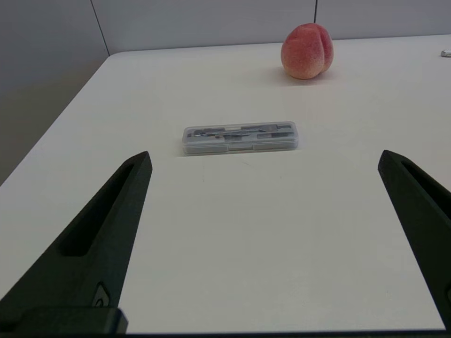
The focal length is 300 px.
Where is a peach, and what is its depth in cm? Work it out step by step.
Position in the image: (307, 47)
Endpoints: (298, 26), (315, 76)
Apparent size = sqrt((315 - 298)^2 + (76 - 26)^2) = 53 px
True size ≈ 7.3 cm
Distance from the camera = focal length * true size / apparent size = 300 * 7.3 / 53 = 41.3 cm
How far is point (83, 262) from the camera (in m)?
0.071
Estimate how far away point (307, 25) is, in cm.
42.5
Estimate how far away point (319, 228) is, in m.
0.249
